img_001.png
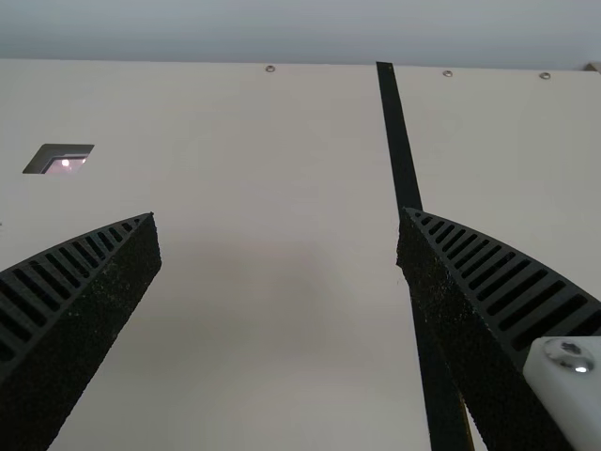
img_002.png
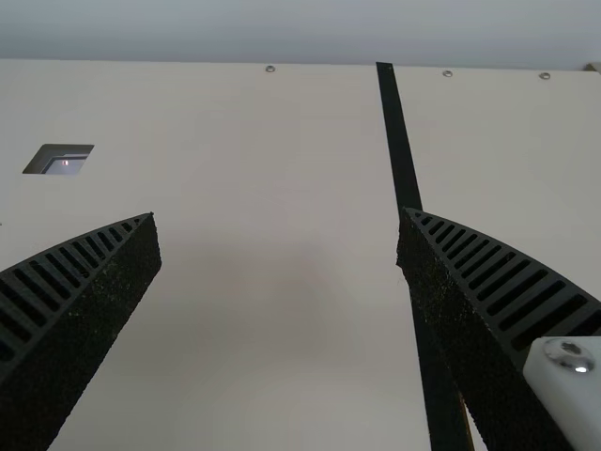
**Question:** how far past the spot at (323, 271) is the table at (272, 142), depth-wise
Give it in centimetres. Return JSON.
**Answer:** {"answer_cm": 10.8}

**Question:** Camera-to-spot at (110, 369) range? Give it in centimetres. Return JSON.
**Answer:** {"answer_cm": 27.0}

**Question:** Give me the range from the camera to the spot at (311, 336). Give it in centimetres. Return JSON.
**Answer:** {"answer_cm": 28.6}

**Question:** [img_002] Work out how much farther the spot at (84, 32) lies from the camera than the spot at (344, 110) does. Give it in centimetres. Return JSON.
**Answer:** {"answer_cm": 10.4}

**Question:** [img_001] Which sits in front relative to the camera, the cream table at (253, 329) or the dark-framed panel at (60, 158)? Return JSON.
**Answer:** {"answer": "cream table"}

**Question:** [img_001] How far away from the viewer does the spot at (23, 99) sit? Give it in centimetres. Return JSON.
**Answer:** {"answer_cm": 49.1}

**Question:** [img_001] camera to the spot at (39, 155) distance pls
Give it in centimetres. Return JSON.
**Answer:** {"answer_cm": 42.2}

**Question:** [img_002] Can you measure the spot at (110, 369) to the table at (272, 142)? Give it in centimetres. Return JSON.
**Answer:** {"answer_cm": 28.0}

